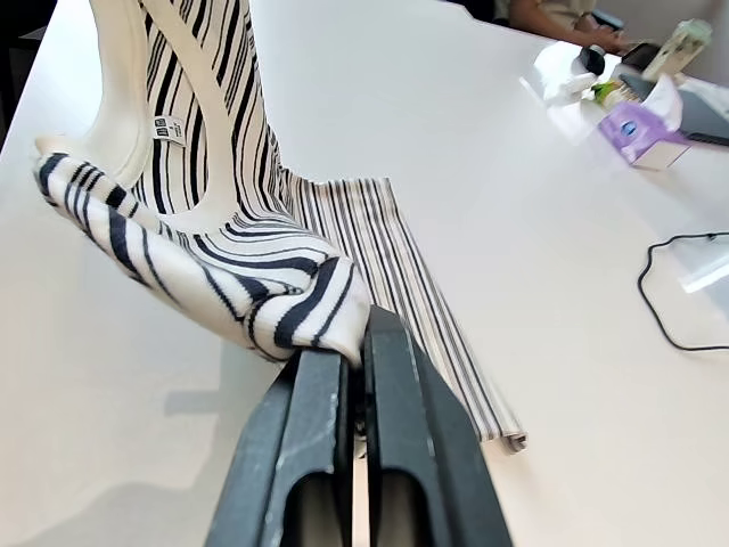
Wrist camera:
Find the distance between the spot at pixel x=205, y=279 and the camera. 0.073 meters.
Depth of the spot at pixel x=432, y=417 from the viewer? 0.060 meters.
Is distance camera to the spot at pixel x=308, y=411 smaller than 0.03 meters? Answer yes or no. No.
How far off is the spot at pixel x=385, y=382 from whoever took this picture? 0.064 meters.
